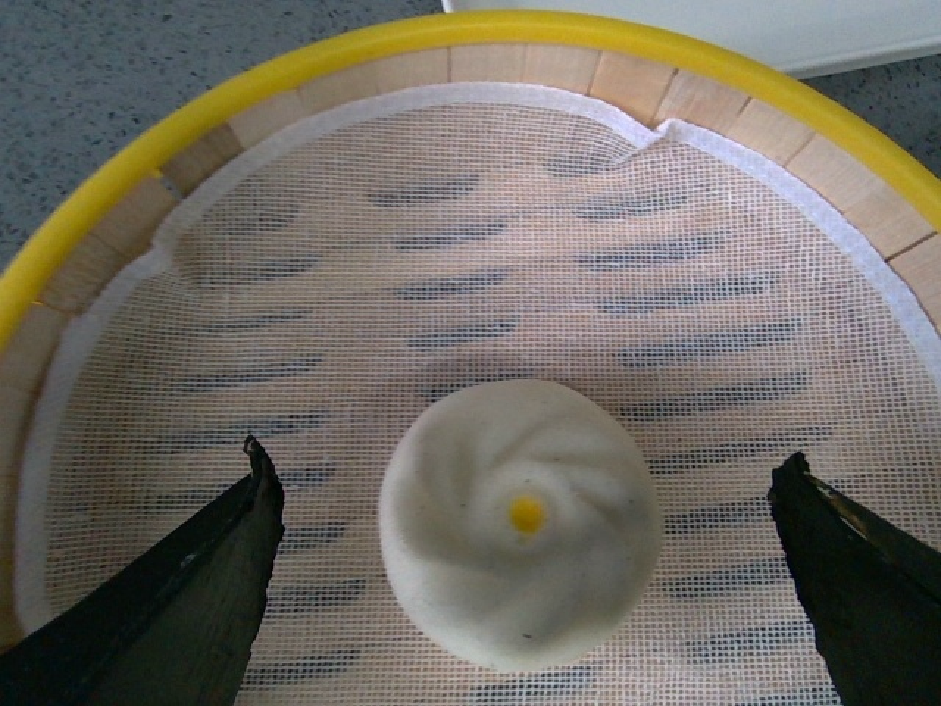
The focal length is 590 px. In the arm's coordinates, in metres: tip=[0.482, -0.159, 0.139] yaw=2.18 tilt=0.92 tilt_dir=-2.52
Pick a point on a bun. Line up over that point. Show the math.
Bun: at (519, 519)
Where the gripper would land: (520, 485)
Gap right in the picture ≈ 0.000 m
Gap up in the picture ≈ -0.006 m
Picture right, in the arm's axes = (cos(yaw), sin(yaw)) = (cos(2.18), sin(2.18)) = (-0.572, 0.820)
Picture up, in the arm's axes = (-sin(yaw), cos(yaw)) = (-0.820, -0.572)
Move = gap right × picture right + gap up × picture up = 0.000 × (-0.572, 0.820) + (-0.006) × (-0.820, -0.572) = (0.005, 0.003) m
Goal = tip + move = (0.482, -0.159) + (0.005, 0.003) = (0.487, -0.156) m
Length of the move = √(0.005² + 0.003²) = 0.006 m
Lined up to begin with (within 0.02 m)? 0.006 < 0.02, so yes
